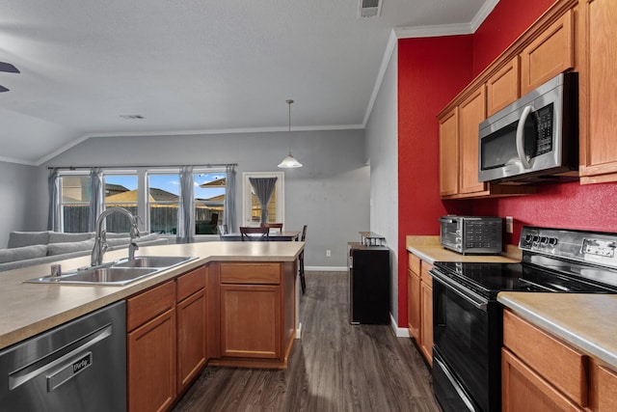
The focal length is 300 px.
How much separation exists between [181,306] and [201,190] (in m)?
4.85

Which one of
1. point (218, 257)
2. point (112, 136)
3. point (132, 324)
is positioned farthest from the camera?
point (112, 136)

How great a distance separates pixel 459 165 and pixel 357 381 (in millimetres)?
1826

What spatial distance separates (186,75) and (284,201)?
9.80ft

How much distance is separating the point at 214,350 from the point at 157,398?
26.8 inches

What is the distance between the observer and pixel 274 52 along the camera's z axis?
3188mm

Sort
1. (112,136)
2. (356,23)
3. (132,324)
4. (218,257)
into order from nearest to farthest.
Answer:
(132,324) → (218,257) → (356,23) → (112,136)

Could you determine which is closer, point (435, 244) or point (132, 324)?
point (132, 324)

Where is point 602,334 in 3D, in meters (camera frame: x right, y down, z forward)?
(0.82, 0.36, 0.82)

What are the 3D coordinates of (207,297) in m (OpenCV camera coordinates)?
(-0.75, 0.68, 2.20)

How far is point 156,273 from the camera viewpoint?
65.9 inches

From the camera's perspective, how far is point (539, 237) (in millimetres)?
1778

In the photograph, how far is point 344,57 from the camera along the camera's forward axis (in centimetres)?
330

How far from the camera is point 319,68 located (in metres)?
3.54

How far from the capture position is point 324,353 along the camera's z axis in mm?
2564

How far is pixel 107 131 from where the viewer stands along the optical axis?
20.7 feet

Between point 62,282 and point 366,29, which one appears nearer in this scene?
point 62,282

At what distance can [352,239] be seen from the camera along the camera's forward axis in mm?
5863

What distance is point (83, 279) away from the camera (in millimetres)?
1680

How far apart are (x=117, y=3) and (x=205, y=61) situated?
1012 mm

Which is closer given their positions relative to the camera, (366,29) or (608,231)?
(608,231)

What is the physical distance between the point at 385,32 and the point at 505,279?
2.46 m

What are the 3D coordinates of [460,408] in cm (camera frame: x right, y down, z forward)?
(77, 103, 150)
